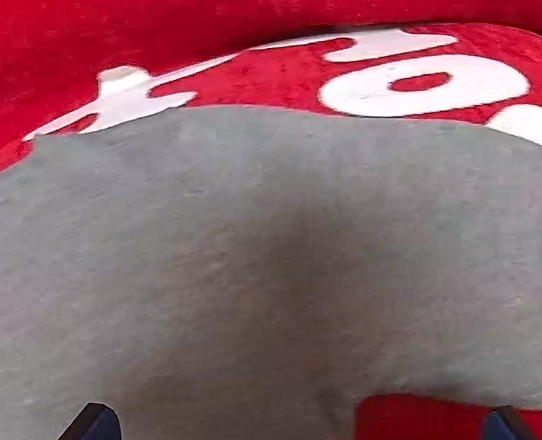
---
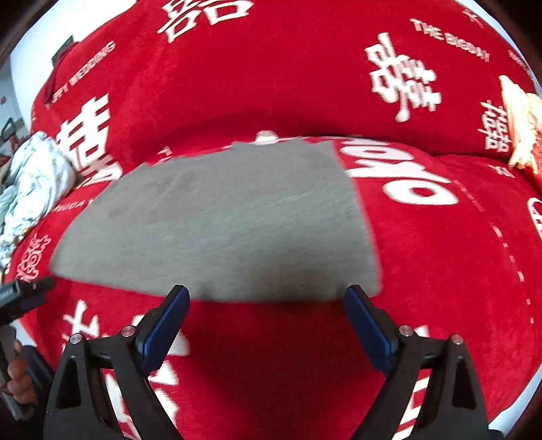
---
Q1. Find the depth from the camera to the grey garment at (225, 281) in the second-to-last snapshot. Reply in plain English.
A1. The grey garment at (225, 281) in the second-to-last snapshot sits about 18.2 cm away.

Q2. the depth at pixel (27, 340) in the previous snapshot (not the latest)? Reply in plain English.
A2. Looks like 18.5 cm.

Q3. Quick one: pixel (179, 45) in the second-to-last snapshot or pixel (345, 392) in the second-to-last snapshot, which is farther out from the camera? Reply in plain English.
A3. I think pixel (179, 45) in the second-to-last snapshot.

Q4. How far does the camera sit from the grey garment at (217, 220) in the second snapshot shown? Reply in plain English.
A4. I'd say 19.2 cm.

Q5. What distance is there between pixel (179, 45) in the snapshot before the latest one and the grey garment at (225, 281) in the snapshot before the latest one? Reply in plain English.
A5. Looks like 20.3 cm.

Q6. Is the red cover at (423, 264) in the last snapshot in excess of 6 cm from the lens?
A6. yes

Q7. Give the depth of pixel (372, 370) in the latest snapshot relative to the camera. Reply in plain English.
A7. Its depth is about 9.7 cm.

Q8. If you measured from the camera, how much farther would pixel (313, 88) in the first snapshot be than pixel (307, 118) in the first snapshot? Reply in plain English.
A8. About 3.7 cm further away.

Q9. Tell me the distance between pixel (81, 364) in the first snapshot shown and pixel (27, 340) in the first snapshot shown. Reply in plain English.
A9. Looks like 4.0 cm.

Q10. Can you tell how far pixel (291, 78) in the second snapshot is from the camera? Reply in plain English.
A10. 30.7 cm or so.

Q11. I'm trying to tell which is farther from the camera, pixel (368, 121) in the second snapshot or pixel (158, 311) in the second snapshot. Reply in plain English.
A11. The farther one is pixel (368, 121) in the second snapshot.

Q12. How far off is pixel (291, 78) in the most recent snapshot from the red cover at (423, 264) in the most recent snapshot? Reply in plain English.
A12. About 36.1 cm, straight-line.

